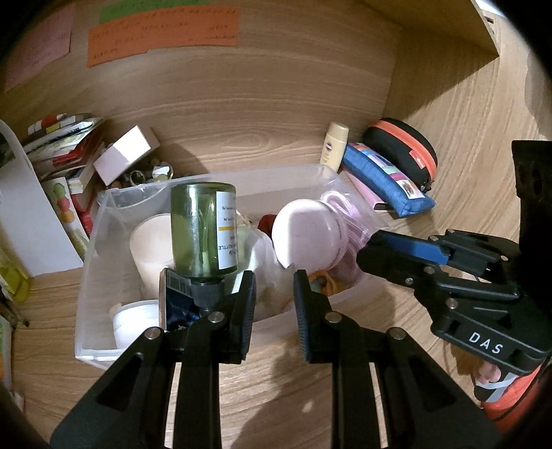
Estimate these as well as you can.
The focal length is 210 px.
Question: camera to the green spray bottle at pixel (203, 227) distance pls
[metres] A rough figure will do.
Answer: 0.11

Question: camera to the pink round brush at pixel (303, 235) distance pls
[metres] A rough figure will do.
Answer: 0.16

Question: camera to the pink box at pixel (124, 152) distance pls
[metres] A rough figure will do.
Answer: 0.18

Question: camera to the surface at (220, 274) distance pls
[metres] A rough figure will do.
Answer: 0.11

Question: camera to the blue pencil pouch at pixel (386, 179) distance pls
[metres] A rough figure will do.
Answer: 0.29

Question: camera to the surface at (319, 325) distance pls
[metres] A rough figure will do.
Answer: 0.08

